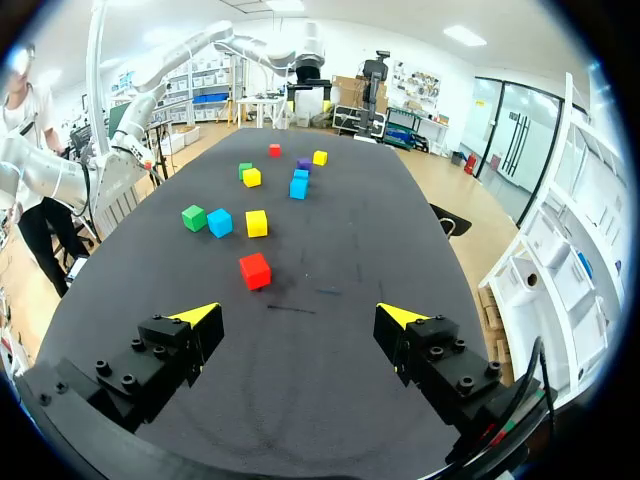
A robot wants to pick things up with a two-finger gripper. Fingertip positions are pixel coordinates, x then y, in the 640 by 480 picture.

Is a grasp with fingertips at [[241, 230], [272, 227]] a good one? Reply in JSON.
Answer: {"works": true}

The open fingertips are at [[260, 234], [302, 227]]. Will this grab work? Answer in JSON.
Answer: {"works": false, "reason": "finger_hits_object"}

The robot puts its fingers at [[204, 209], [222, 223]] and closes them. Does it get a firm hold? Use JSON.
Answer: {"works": false, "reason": "finger_hits_object"}

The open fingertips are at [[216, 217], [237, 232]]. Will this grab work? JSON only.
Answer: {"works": true}

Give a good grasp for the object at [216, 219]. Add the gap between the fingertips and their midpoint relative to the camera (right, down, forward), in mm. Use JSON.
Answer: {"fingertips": [[205, 235], [236, 220]], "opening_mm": 59, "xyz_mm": [-138, -7, 326]}

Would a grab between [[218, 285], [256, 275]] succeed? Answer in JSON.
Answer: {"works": false, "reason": "finger_hits_object"}

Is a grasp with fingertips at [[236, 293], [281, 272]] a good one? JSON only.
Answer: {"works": true}

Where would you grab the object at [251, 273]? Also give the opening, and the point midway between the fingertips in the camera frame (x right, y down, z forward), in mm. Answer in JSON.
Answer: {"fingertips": [[236, 282], [273, 269]], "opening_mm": 52, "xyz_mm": [-65, 56, 264]}

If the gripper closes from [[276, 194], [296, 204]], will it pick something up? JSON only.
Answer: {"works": false, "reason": "misses"}

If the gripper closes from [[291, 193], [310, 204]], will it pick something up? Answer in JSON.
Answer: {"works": false, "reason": "finger_hits_object"}

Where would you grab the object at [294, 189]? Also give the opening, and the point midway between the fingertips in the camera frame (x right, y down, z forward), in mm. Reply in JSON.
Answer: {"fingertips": [[286, 190], [311, 195]], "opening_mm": 53, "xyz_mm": [-15, -83, 430]}

